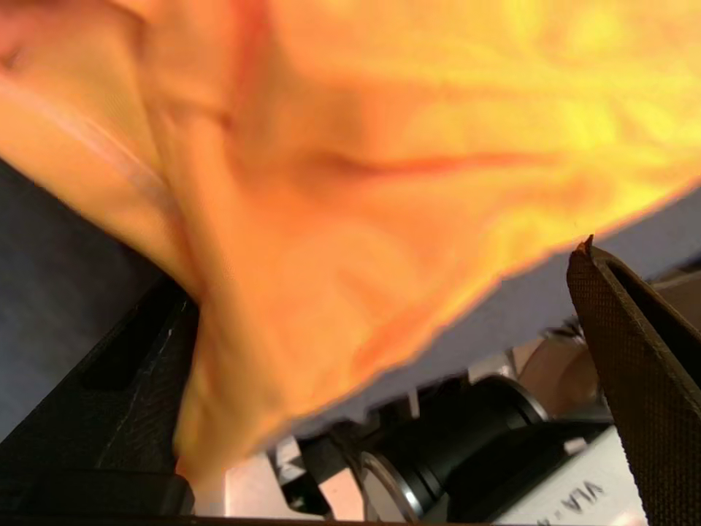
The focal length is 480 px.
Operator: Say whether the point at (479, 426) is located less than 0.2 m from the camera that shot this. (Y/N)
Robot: N
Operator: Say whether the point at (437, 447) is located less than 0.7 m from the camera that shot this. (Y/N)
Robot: Y
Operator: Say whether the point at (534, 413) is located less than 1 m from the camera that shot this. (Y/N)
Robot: Y
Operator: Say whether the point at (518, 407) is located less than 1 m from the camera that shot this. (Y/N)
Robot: Y
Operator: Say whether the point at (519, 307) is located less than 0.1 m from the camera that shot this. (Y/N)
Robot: N
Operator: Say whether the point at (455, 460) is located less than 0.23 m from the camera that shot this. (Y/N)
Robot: N
